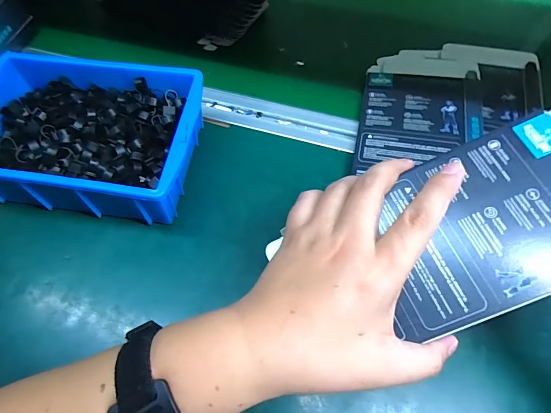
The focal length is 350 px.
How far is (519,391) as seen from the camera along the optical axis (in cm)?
26.0

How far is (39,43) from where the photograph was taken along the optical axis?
433 mm

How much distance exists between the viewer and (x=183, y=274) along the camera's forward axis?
0.939ft

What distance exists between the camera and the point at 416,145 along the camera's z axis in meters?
0.34

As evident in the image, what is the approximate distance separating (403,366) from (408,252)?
0.06m

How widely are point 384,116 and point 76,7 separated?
1.423 feet

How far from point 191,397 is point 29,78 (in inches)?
13.49

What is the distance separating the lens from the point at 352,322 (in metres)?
0.18

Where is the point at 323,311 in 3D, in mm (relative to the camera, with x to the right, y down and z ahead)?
(23, 53, 180)

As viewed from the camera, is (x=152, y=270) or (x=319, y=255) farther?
(x=152, y=270)

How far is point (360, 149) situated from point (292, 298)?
0.658 feet

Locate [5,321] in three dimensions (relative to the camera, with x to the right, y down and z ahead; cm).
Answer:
(-21.4, 9.1, 25.6)

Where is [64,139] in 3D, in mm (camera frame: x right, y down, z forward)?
(-181, -57, 284)

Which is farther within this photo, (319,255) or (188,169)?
(188,169)

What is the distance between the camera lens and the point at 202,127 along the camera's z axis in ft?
1.17

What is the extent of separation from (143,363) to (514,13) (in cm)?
59.8

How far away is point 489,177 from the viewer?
22.5 centimetres

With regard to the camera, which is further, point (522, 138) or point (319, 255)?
point (522, 138)

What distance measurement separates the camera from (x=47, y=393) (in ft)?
0.58

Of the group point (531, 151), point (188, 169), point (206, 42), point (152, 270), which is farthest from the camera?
point (206, 42)

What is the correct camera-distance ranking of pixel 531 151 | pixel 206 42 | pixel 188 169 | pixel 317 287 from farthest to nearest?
pixel 206 42
pixel 188 169
pixel 531 151
pixel 317 287

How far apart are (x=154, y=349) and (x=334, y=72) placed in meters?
0.35

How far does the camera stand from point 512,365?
0.27m
